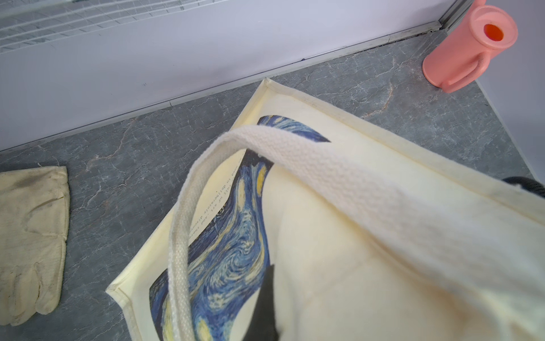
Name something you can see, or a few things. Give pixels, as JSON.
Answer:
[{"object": "cream strap", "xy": [324, 168]}]

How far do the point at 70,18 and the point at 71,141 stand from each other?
0.246 m

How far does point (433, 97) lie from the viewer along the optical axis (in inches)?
18.33

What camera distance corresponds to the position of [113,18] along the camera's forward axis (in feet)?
0.887

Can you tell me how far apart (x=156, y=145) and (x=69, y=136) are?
18.2 centimetres

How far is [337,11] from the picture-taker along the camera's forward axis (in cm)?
39.8

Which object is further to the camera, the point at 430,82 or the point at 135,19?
the point at 430,82

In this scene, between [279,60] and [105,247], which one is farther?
[279,60]

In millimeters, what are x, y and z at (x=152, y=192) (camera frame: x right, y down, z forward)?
(-243, 46, 380)

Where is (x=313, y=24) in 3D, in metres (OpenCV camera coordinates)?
(0.083, -0.283, 0.402)

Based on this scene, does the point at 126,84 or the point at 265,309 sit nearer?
the point at 265,309

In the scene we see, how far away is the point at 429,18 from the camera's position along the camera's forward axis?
0.512m

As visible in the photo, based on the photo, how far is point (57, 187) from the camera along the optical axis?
1.190 ft

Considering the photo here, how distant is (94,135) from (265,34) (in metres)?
0.405

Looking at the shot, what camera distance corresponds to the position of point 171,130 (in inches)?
16.19

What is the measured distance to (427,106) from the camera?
458 millimetres

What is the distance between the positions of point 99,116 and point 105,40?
0.583ft

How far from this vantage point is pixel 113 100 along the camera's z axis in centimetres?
39.0
